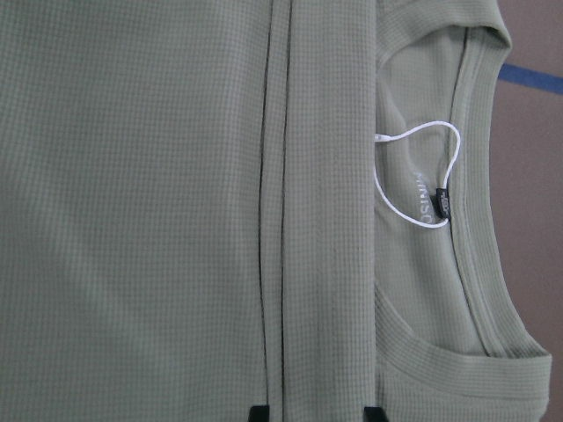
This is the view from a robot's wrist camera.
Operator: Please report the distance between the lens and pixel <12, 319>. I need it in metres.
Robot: ~0.148 metres
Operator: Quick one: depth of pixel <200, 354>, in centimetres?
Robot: ~16.1 centimetres
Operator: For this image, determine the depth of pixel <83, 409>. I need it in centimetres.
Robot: ~14.9 centimetres
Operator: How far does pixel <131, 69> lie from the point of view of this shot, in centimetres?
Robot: ~16.6 centimetres
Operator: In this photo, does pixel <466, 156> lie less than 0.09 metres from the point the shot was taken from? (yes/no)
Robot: no
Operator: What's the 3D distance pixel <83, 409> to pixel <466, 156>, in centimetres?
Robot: ~20.2 centimetres
